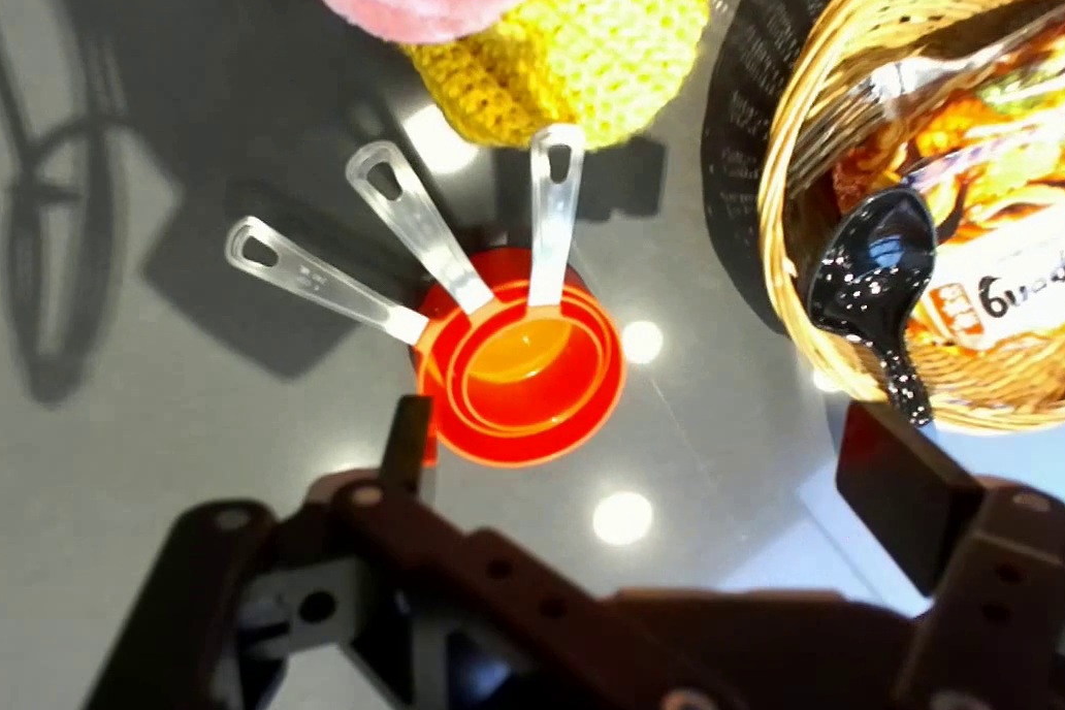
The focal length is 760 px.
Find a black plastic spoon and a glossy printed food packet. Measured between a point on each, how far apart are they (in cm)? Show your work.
Black plastic spoon: at (875, 265), depth: about 30.0 cm
Glossy printed food packet: at (1050, 275), depth: about 31.7 cm
Difference across the image: about 8.1 cm
Depth difference = 31.7 - 30.0 = 1.7 cm
Straight-line distance = sqrt(difference across the image^2 + depth difference^2) = sqrt(8.1^2 + 1.7^2) = 8.3 cm
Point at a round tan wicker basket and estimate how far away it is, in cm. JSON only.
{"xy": [775, 213], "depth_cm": 27.7}
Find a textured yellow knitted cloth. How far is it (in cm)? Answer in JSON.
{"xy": [586, 59], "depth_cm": 24.9}
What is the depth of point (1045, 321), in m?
0.327
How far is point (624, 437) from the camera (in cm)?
40.8
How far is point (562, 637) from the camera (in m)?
0.080
